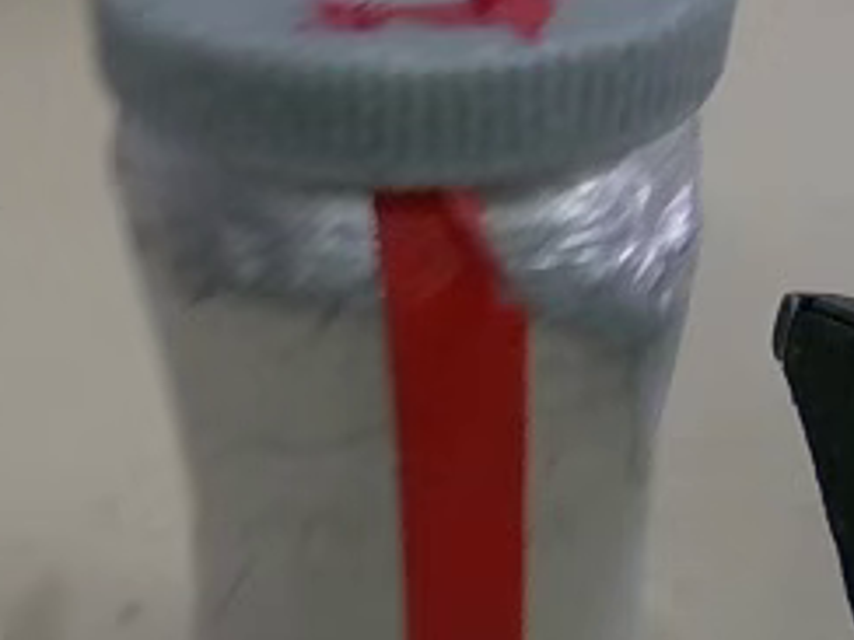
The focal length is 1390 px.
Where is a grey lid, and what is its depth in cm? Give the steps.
Location: (222, 57)
Opposite edges: (99, 12), (733, 12)
Span in pixels = 733 - 99 = 634 px
Physical span: about 4.2 cm
Depth = focal length * physical span / span in pixels = 1390 * 4.2 / 634 = 9.2 cm
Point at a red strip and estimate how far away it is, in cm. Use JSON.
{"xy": [456, 326], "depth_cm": 8.7}
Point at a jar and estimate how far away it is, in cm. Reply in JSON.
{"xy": [411, 68], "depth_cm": 8.1}
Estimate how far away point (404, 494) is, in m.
0.10
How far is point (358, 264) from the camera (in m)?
0.09
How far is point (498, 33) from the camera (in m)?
0.08
